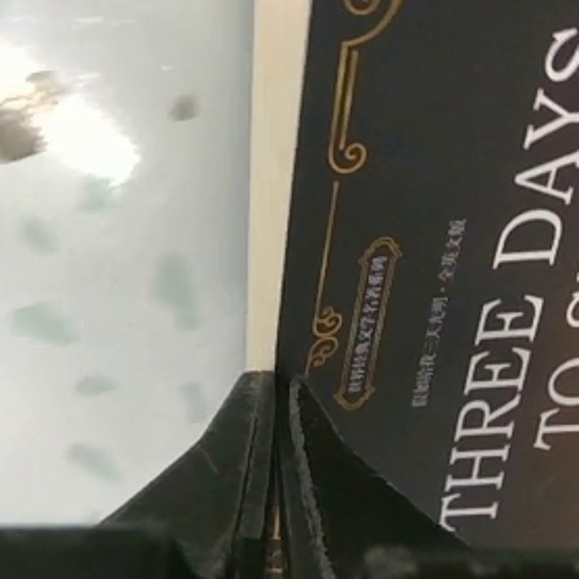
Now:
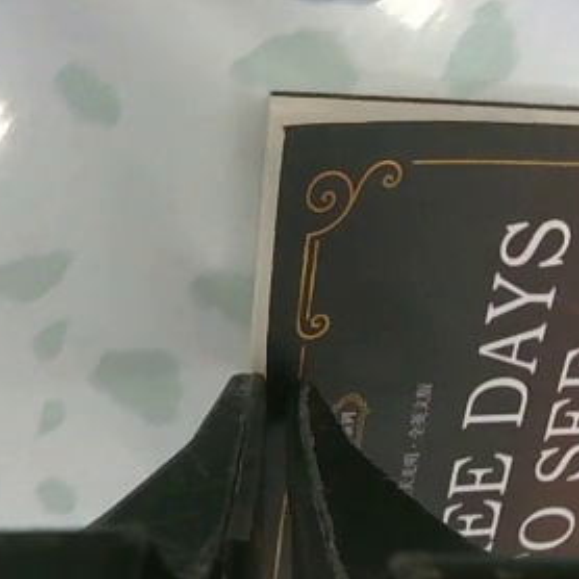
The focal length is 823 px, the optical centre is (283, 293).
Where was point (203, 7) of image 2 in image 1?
out of view
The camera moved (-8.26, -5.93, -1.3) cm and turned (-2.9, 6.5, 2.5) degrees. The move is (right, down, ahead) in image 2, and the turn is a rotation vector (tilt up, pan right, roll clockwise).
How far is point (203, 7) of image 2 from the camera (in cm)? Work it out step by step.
Match in image 1: out of view, so can't triangulate
Depth by eye ~ 12.9 cm
